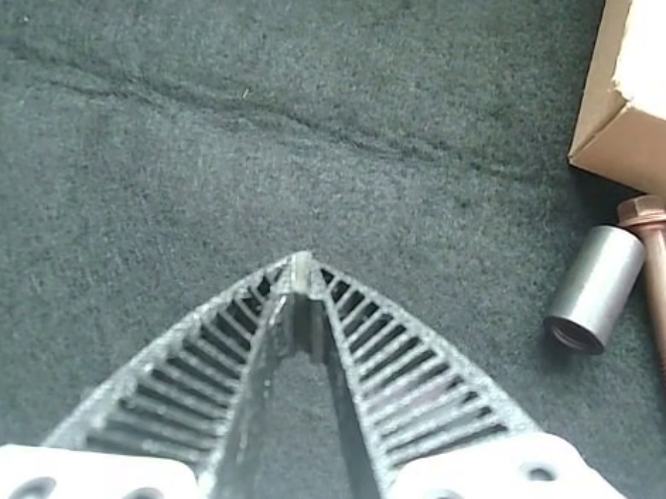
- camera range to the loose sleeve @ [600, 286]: 18.0cm
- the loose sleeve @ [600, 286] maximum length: 3.8cm
